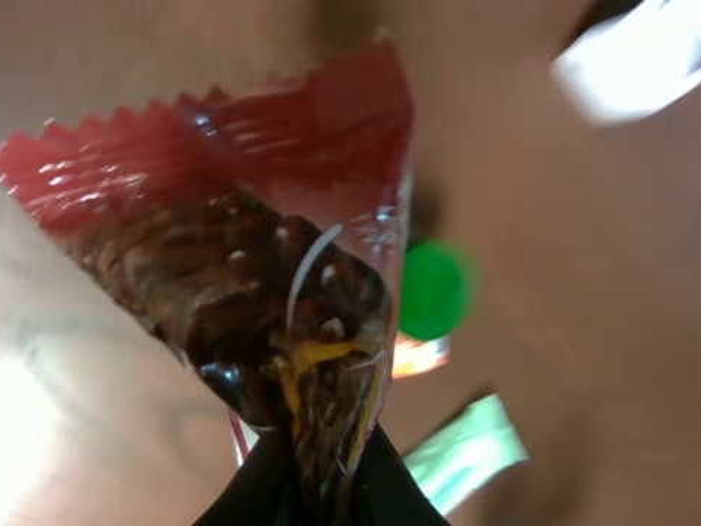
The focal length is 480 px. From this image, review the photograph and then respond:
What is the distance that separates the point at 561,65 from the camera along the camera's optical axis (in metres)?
0.39

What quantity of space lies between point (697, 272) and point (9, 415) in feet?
2.07

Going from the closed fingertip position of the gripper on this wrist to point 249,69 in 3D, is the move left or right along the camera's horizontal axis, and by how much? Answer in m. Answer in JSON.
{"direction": "left", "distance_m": 0.056}

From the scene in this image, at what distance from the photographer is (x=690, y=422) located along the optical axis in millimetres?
585

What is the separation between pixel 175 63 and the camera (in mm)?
275

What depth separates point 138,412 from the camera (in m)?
0.32

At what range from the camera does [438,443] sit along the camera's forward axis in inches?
17.10

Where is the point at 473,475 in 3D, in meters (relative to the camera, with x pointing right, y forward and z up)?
(0.117, 0.463, -0.204)

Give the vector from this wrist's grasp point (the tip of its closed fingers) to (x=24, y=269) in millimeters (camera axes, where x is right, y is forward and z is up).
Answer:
(-187, 173, 30)

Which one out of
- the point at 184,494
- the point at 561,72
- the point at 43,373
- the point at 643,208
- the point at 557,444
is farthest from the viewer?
the point at 557,444

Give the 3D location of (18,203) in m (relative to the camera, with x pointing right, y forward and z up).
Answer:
(-0.192, 0.258, 0.034)

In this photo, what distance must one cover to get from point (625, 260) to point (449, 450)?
0.812ft

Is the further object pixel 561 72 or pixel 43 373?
pixel 561 72

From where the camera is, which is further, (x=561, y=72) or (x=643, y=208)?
(x=643, y=208)

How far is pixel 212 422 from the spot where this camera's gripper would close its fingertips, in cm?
27.7

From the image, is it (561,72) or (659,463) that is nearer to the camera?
(561,72)

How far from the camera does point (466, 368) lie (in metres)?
0.43

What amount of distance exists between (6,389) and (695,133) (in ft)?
1.98

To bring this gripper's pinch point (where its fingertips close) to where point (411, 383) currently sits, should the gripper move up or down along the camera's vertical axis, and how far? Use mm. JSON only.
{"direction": "down", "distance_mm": 68}

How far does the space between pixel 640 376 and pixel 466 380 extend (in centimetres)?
22.7

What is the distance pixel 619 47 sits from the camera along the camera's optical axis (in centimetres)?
37.3

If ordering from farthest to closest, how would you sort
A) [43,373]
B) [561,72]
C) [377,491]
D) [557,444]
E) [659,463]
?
1. [659,463]
2. [557,444]
3. [561,72]
4. [43,373]
5. [377,491]

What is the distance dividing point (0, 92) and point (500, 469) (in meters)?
0.51

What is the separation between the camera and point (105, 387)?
30.4 cm

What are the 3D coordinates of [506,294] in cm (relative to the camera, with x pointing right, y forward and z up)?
(13.4, 42.3, -2.7)

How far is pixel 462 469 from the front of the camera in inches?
17.90

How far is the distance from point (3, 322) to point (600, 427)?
55.4 centimetres
